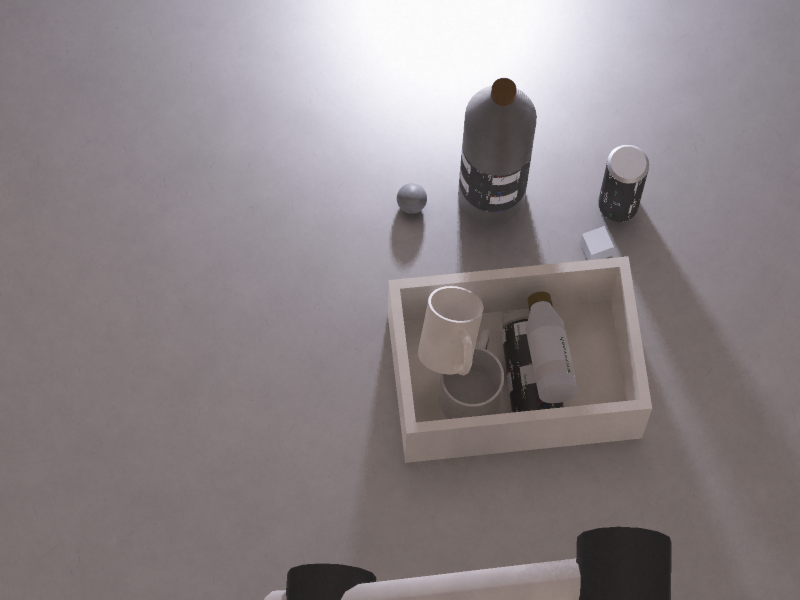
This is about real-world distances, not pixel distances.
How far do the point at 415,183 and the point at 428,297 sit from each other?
0.186m

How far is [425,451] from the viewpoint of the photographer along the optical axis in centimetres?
301.0

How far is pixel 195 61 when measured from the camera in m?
3.241

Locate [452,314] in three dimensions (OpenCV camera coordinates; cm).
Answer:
(6.5, 1.8, 298.7)

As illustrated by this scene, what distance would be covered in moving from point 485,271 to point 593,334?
0.620ft

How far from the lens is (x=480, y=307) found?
9.653ft

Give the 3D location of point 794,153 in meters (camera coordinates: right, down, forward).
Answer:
(0.520, -0.193, 3.204)

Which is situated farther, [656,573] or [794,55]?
[794,55]

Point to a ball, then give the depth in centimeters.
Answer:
(411, 198), 313.3 centimeters

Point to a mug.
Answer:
(450, 330)

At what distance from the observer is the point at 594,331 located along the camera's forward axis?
3.108 meters

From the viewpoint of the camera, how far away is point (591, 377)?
10.123ft

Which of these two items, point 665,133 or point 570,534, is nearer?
point 570,534

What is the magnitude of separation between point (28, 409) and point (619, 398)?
29.39 inches

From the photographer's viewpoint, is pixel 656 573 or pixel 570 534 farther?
pixel 570 534

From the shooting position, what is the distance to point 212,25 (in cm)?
326.1

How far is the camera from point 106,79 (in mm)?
3230

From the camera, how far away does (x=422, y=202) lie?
313.9 cm

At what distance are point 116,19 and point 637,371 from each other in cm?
86.8
